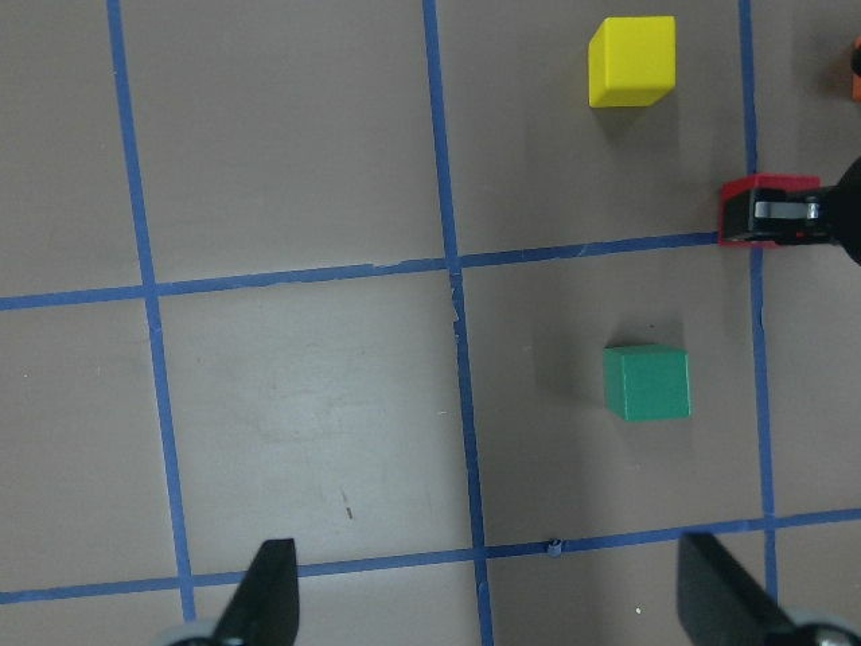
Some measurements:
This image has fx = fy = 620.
Panning which way, right or left, would be sensible if you want the yellow block at (632, 50) centred in the shot?
right
Trimming the image upward from its lower edge, which of the yellow block at (632, 50) or the green block at (647, 386) is the first to be trimmed off?
the green block
